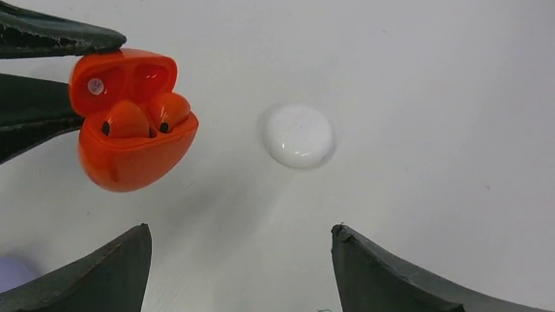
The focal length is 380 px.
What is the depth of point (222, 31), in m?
0.319
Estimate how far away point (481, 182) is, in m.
0.277
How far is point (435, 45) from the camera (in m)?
0.328
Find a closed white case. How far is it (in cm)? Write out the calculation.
Pixel: (300, 136)
Opposite edges: (263, 144), (333, 130)
Size in the image = sqrt((333 - 263)^2 + (144 - 130)^2) = 71 px
True size: about 5.0 cm
Distance = focal length * true size / size in the image = 380 * 5.0 / 71 = 26.8 cm
